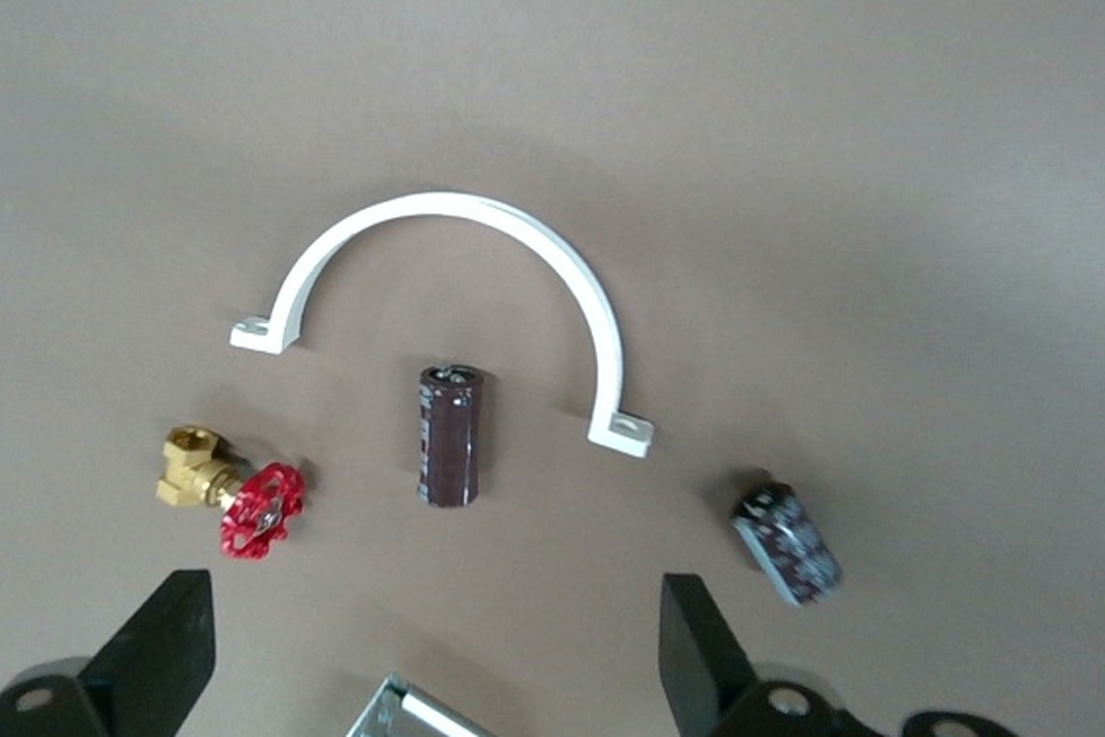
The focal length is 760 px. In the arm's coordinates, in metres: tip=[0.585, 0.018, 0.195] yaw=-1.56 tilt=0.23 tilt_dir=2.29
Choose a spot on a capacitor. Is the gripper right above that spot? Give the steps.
Capacitor: at (449, 389)
Going straight down, the gripper lands at: (538, 359)
Error right in the image: about -0.037 m
Error up in the image: about -0.009 m
Image right, in the arm's axes = (cos(yaw), sin(yaw)) = (cos(-1.56), sin(-1.56)) = (0.011, -1.000)
Image up, in the arm's axes = (-sin(yaw), cos(yaw)) = (1.000, 0.011)
Move = error right * image right + error up * image up = -0.037 * (0.011, -1.000) + (-0.009) * (1.000, 0.011) = (-0.009, 0.037) m
New position = tip + move = (0.585, 0.018) + (-0.009, 0.037) = (0.576, 0.055) m
Distance to move = sqrt((-0.009)^2 + 0.037^2) = 0.038 m
Lined up (within 0.02 m)? 0.038 >= 0.02, so no
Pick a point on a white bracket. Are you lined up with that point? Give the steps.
White bracket: at (620, 432)
Going straight down, the gripper lands at: (538, 359)
Error right in the image: about 0.039 m
Error up in the image: about -0.027 m
Image right, in the arm's axes = (cos(yaw), sin(yaw)) = (cos(-1.56), sin(-1.56)) = (0.011, -1.000)
Image up, in the arm's axes = (-sin(yaw), cos(yaw)) = (1.000, 0.011)
Move = error right * image right + error up * image up = 0.039 * (0.011, -1.000) + (-0.027) * (1.000, 0.011) = (-0.027, -0.039) m
New position = tip + move = (0.585, 0.018) + (-0.027, -0.039) = (0.558, -0.021) m
Distance to move = sqrt((-0.027)^2 + (-0.039)^2) = 0.047 m
Lined up (within 0.02 m)? 0.047 >= 0.02, so no
